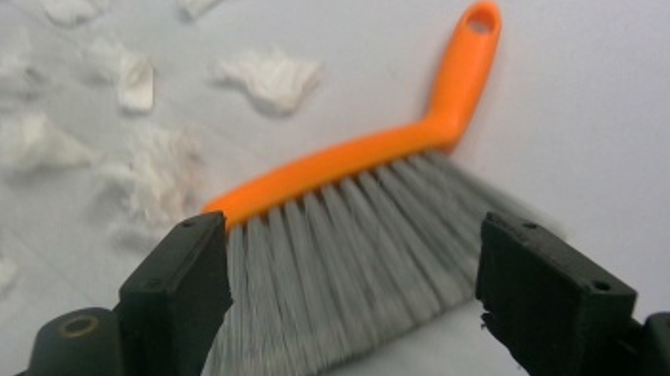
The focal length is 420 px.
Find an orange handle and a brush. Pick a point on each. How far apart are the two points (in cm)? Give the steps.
Orange handle: at (369, 151), depth ≈ 17.1 cm
Brush: at (354, 222), depth ≈ 16.0 cm
Offset across the image ≈ 3.0 cm
Depth offset = 17.1 - 16.0 = 1.1 cm
Total distance = sqrt(offset across the image^2 + depth offset^2) = sqrt(3.0^2 + 1.1^2) = 3.2 cm
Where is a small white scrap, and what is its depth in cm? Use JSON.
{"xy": [279, 79], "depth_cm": 21.1}
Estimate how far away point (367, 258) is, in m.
0.154
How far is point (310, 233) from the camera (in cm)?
15.9
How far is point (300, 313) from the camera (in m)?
0.148
